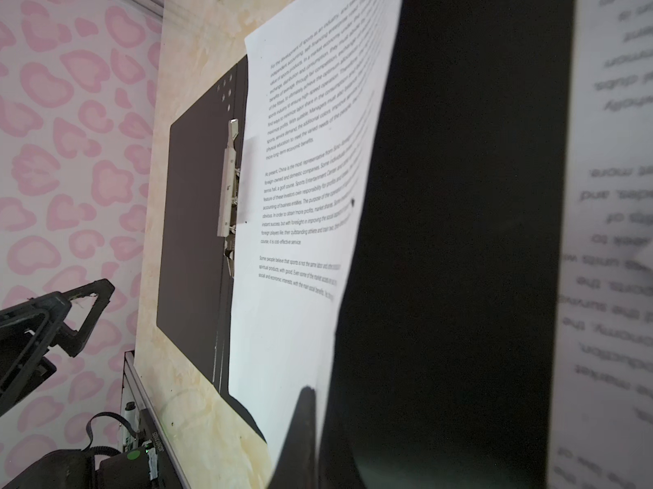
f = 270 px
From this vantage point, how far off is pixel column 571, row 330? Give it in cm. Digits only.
8.9
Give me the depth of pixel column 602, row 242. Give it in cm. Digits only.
8.6
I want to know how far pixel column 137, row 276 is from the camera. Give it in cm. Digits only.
61.1
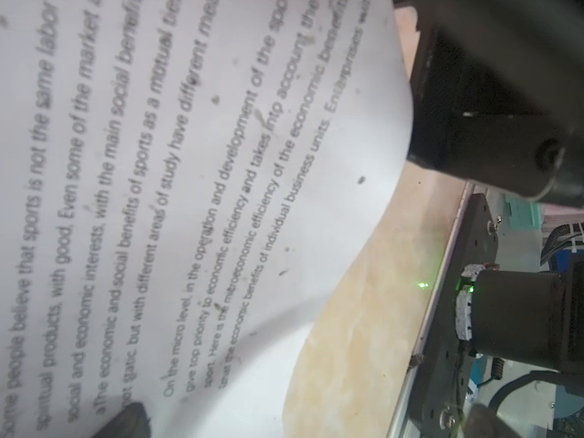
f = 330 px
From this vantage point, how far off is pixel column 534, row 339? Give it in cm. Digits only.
20.8
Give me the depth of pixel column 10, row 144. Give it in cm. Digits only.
7.4
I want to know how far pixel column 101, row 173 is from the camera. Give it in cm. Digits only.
8.5
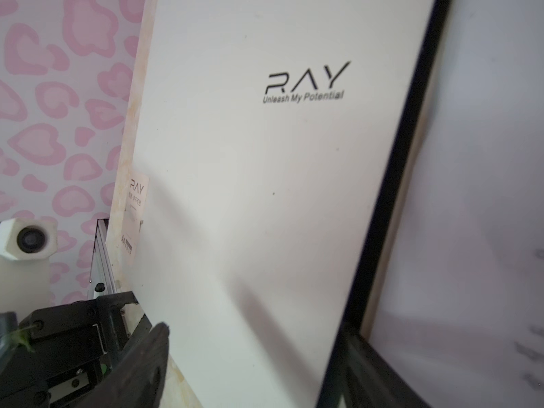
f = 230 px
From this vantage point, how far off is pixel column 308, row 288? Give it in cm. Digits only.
9.7
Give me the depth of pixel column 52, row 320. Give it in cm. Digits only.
16.2
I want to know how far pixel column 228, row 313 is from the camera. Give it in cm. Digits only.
12.6
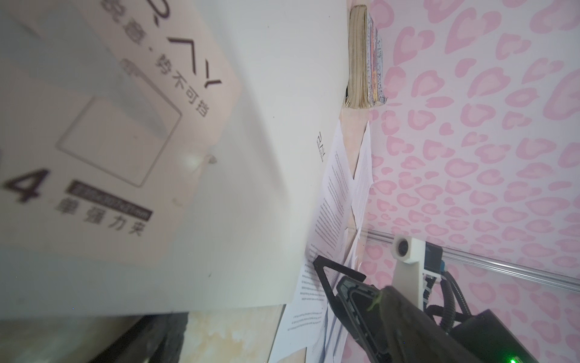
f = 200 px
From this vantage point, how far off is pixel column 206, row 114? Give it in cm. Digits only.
9.5
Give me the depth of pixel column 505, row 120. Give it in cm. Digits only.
46.9
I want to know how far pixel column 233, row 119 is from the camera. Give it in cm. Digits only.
11.0
